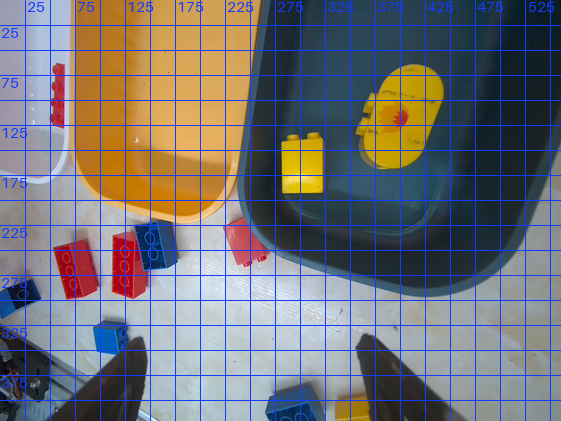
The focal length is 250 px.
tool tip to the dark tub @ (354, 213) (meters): 0.154
